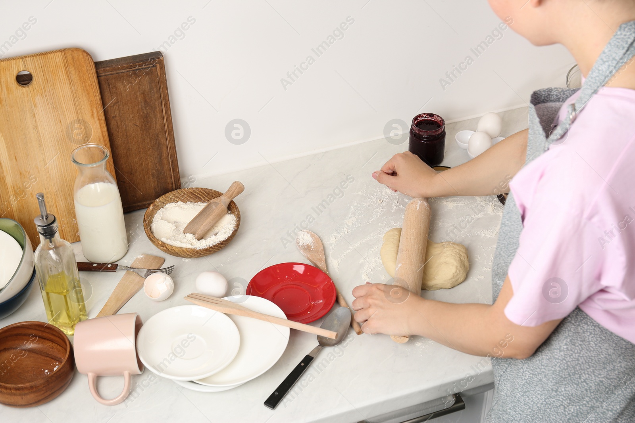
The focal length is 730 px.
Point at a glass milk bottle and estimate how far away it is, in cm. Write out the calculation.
Position in the image: (98, 206)
Edge pixels: (87, 144), (107, 262)
Size in the image = sqrt((107 - 87)**2 + (262 - 144)**2) = 120 px
True size ~ 21.3 cm
Depth = focal length * true size / size in the image = 730 * 21.3 / 120 = 129.6 cm
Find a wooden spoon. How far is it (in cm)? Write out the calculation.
Position in the image: (252, 314)
Edge pixels: (183, 297), (336, 335)
Size in the image = sqrt((336 - 183)**2 + (335 - 297)**2) = 158 px
True size ~ 26.1 cm
Depth = focal length * true size / size in the image = 730 * 26.1 / 158 = 120.6 cm
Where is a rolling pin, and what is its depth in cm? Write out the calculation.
Position in the image: (412, 249)
Edge pixels: (399, 343), (420, 198)
Size in the image = sqrt((420 - 399)**2 + (343 - 198)**2) = 147 px
True size ~ 26.5 cm
Depth = focal length * true size / size in the image = 730 * 26.5 / 147 = 131.6 cm
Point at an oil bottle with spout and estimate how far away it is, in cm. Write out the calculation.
Position in the image: (58, 274)
Edge pixels: (40, 193), (72, 334)
Size in the image = sqrt((72 - 40)**2 + (334 - 193)**2) = 145 px
True size ~ 23.9 cm
Depth = focal length * true size / size in the image = 730 * 23.9 / 145 = 120.3 cm
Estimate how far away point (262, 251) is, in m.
1.409
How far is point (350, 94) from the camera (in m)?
1.606
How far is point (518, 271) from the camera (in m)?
0.965
